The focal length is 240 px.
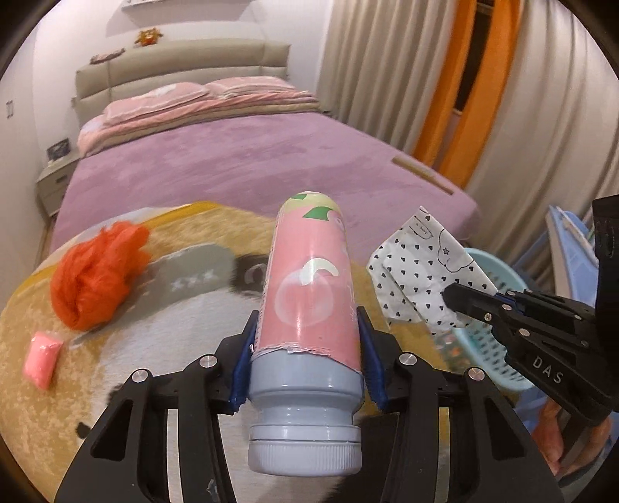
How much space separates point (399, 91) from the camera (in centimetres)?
149.7

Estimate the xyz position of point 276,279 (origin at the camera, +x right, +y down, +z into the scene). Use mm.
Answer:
(-15, 10, 104)

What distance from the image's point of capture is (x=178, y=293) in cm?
19.4

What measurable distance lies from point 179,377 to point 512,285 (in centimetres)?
52.5

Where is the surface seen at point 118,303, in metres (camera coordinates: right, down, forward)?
(-0.169, 0.042, 0.157)

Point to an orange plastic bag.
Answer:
[97, 275]

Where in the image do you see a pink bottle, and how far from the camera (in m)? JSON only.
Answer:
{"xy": [310, 279], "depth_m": 0.100}

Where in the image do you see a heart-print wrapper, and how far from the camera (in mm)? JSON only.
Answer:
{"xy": [410, 271], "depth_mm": 158}

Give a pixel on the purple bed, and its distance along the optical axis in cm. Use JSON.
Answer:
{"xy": [271, 155], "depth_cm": 87.6}

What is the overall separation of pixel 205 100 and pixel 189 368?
1559mm

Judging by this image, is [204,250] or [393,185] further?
[393,185]

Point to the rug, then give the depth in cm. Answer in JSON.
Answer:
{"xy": [163, 360], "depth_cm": 15.1}

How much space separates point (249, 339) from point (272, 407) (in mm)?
31

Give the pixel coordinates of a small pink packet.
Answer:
(41, 360)

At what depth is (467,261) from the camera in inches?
5.21

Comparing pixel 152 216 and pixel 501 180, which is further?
pixel 501 180

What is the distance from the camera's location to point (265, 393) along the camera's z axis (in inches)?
2.75

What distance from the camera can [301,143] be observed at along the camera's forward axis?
1.029 meters

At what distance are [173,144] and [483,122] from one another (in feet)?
6.213

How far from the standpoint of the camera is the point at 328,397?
0.232ft

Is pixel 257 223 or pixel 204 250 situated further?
pixel 257 223

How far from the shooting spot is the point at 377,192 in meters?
0.799

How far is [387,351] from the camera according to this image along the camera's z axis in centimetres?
8.2
